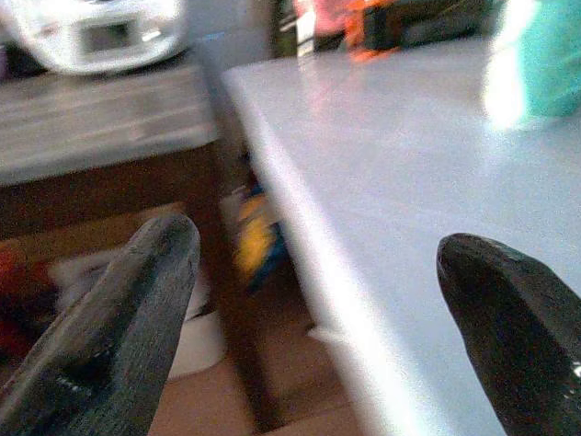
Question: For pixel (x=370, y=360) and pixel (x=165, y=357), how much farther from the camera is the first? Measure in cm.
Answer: Around 7.8 cm.

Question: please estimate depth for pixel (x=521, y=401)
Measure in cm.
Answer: Around 6.7 cm.

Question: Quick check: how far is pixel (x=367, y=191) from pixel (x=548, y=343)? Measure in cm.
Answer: Around 20.3 cm.

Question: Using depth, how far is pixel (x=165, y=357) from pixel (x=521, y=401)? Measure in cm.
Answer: Around 7.0 cm.

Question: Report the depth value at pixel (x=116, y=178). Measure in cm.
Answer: Around 40.2 cm.

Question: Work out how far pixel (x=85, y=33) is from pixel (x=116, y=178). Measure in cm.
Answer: Around 44.0 cm.

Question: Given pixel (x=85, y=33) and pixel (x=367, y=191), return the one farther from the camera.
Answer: Pixel (x=85, y=33).

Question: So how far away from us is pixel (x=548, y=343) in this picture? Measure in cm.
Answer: Around 6.1 cm.

